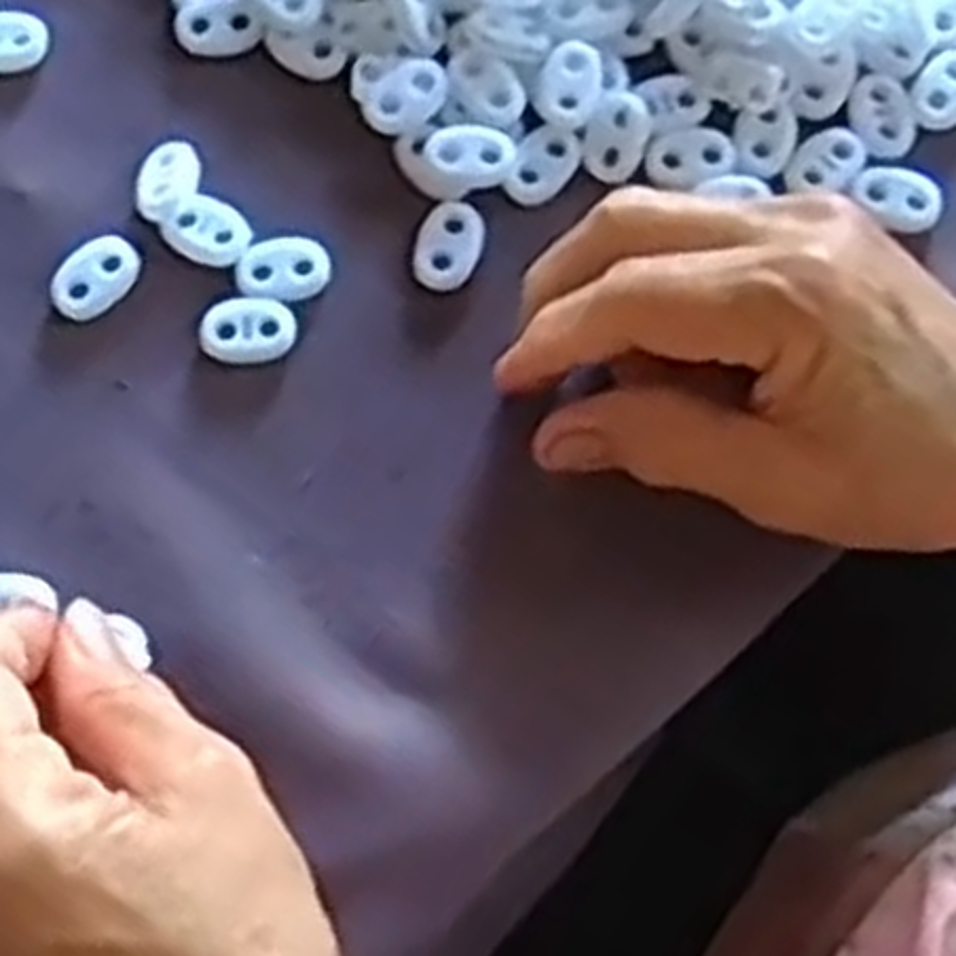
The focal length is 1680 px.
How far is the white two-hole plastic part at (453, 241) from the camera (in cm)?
40.9
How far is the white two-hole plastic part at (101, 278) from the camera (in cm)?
40.7
